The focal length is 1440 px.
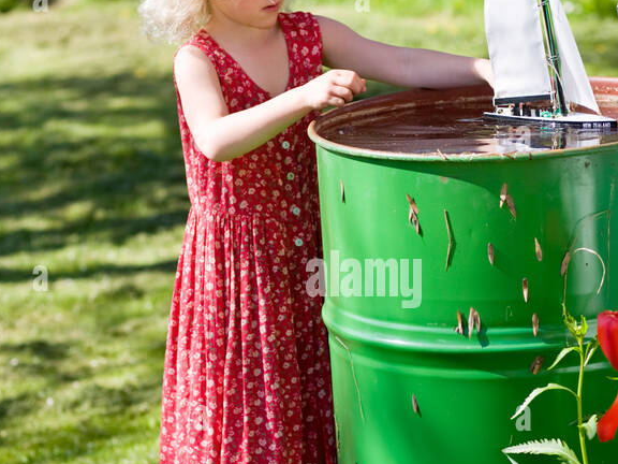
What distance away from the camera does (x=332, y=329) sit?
2.66 metres

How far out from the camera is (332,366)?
274 cm

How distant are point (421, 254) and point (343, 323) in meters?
0.25

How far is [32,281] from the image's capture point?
636 centimetres

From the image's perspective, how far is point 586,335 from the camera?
2.41m

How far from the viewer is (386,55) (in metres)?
3.09

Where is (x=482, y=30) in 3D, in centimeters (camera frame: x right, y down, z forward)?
(109, -126, 908)

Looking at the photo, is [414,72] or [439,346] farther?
[414,72]

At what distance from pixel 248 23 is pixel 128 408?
2.28 meters

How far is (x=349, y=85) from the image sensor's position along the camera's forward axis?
2.67 metres

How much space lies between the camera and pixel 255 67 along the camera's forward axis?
2.99m

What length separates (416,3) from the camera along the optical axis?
31.2 feet

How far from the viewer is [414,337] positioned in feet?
8.12

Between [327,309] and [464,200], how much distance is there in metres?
0.43

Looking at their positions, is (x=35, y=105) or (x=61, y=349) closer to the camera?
(x=61, y=349)

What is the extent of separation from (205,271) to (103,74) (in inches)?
265

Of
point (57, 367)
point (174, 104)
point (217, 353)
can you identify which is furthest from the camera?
point (174, 104)

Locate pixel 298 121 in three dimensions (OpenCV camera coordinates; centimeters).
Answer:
(-2, -22, 297)

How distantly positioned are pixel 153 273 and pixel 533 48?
3816 millimetres

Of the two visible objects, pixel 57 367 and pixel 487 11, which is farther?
pixel 57 367

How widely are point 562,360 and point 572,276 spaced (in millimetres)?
146

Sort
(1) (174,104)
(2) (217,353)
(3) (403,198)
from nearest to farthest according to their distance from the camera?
(3) (403,198) → (2) (217,353) → (1) (174,104)

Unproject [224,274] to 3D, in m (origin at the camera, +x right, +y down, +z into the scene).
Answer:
(-0.17, 0.09, 2.95)
